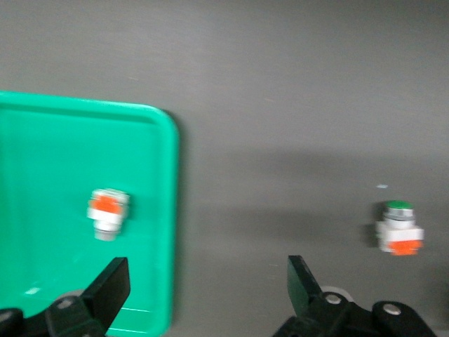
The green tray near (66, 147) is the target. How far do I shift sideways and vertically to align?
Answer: Left: 200 millimeters, then up: 76 millimeters.
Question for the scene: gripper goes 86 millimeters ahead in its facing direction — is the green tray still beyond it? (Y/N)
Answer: Y.
